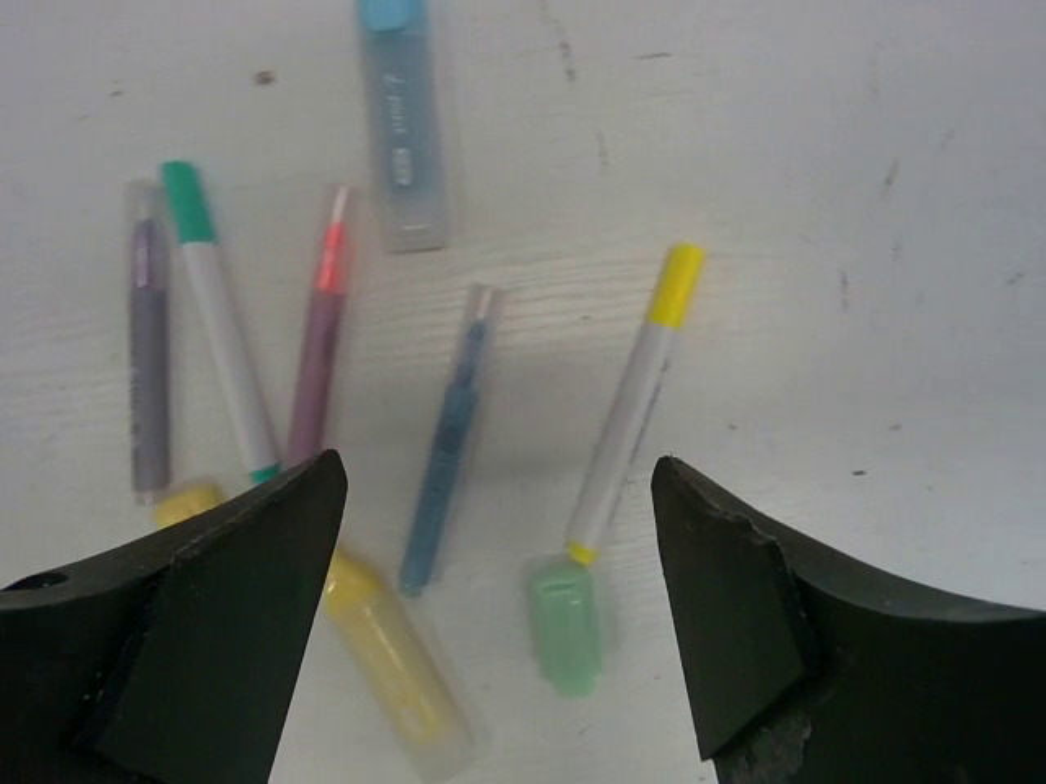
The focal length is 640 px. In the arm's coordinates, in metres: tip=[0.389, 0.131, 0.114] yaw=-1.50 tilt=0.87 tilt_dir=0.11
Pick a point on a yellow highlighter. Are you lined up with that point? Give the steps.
Yellow highlighter: pixel (393, 654)
Where the gripper would land if it went straight down: (518, 440)
Error right in the picture: about -0.047 m
Error up in the picture: about -0.083 m
Picture right, in the arm's axes = (cos(yaw), sin(yaw)) = (cos(-1.50), sin(-1.50)) = (0.071, -0.997)
Picture up, in the arm's axes = (-sin(yaw), cos(yaw)) = (0.997, 0.071)
Move = error right * picture right + error up * picture up = -0.047 * (0.071, -0.997) + (-0.083) * (0.997, 0.071) = (-0.086, 0.041) m
New position = tip + move = (0.389, 0.131) + (-0.086, 0.041) = (0.303, 0.172) m
Distance to move = sqrt((-0.086)^2 + 0.041^2) = 0.095 m
Lined up (within 0.02 m)? 0.095 >= 0.02, so no
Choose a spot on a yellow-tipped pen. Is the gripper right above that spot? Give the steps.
Yellow-tipped pen: pixel (630, 409)
Where the gripper would land if it went straight down: (518, 440)
Error right in the picture: about 0.042 m
Error up in the picture: about 0.013 m
Picture right, in the arm's axes = (cos(yaw), sin(yaw)) = (cos(-1.50), sin(-1.50)) = (0.071, -0.997)
Picture up, in the arm's axes = (-sin(yaw), cos(yaw)) = (0.997, 0.071)
Move = error right * picture right + error up * picture up = 0.042 * (0.071, -0.997) + 0.013 * (0.997, 0.071) = (0.016, -0.041) m
New position = tip + move = (0.389, 0.131) + (0.016, -0.041) = (0.405, 0.090) m
Distance to move = sqrt(0.016^2 + (-0.041)^2) = 0.044 m
Lined up (within 0.02 m)? 0.044 >= 0.02, so no
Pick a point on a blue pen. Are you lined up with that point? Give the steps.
Blue pen: pixel (397, 131)
Where the gripper would land if it went straight down: (518, 440)
Error right in the picture: about -0.043 m
Error up in the picture: about 0.111 m
Picture right, in the arm's axes = (cos(yaw), sin(yaw)) = (cos(-1.50), sin(-1.50)) = (0.071, -0.997)
Picture up, in the arm's axes = (-sin(yaw), cos(yaw)) = (0.997, 0.071)
Move = error right * picture right + error up * picture up = -0.043 * (0.071, -0.997) + 0.111 * (0.997, 0.071) = (0.108, 0.051) m
New position = tip + move = (0.389, 0.131) + (0.108, 0.051) = (0.497, 0.182) m
Distance to move = sqrt(0.108^2 + 0.051^2) = 0.119 m
Lined up (within 0.02 m)? 0.119 >= 0.02, so no
